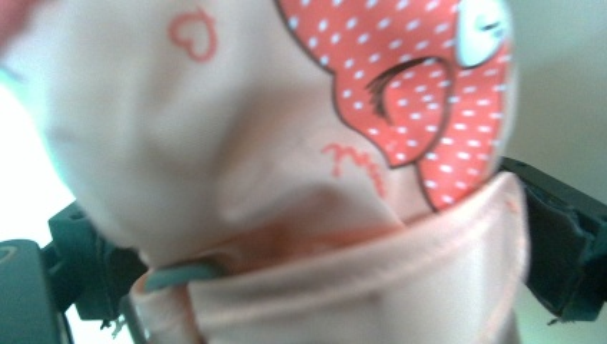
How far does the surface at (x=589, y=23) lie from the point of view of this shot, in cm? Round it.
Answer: 14cm.
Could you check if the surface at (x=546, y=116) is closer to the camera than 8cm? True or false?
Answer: False.
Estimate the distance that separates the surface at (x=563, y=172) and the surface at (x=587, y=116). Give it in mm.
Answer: 28mm.
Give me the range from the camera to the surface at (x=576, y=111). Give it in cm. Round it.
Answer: 14cm.
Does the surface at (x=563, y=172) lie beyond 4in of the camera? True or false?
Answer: True.
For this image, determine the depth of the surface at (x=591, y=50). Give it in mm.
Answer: 141mm.
